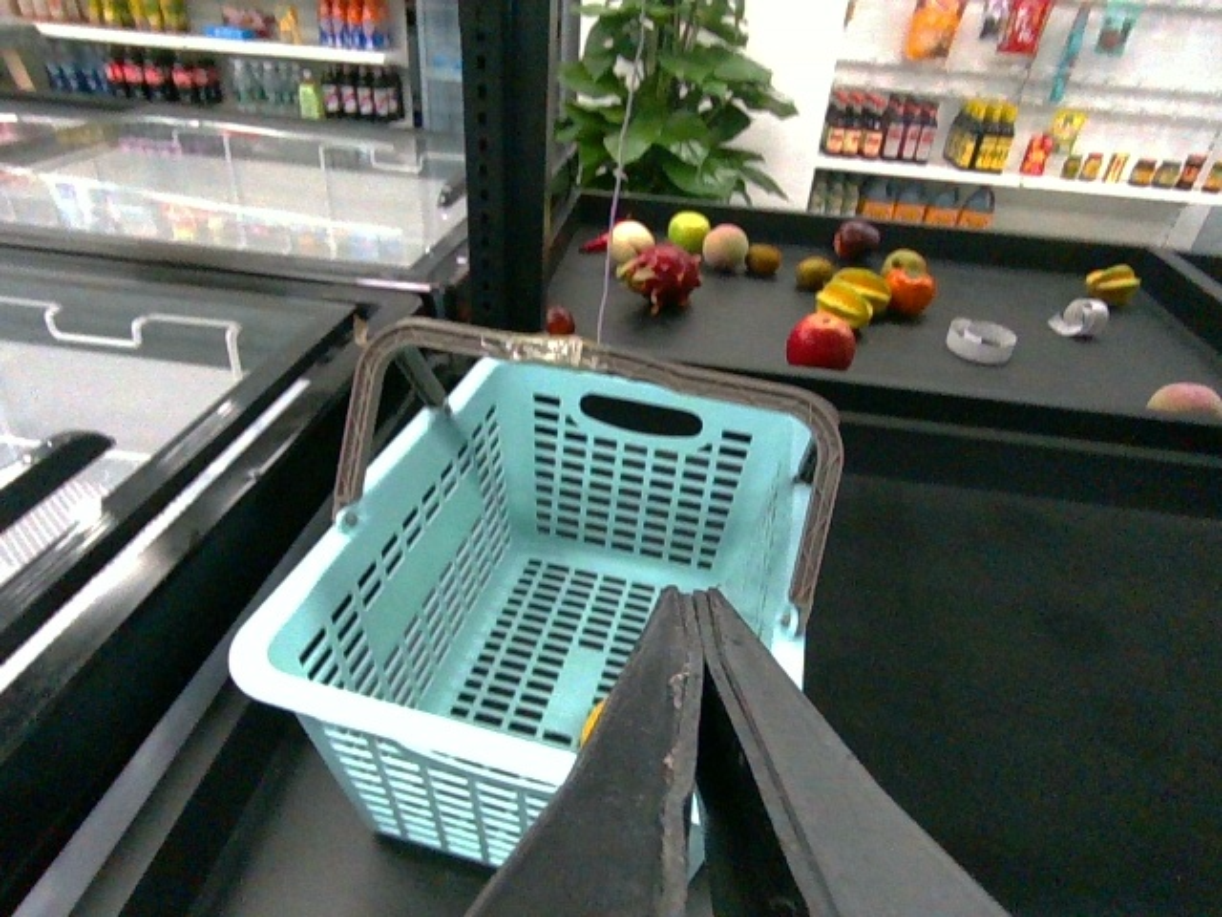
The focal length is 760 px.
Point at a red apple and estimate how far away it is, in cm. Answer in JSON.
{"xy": [821, 342], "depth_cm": 107.3}
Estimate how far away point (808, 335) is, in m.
1.084
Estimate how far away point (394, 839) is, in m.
0.491
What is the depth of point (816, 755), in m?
0.068
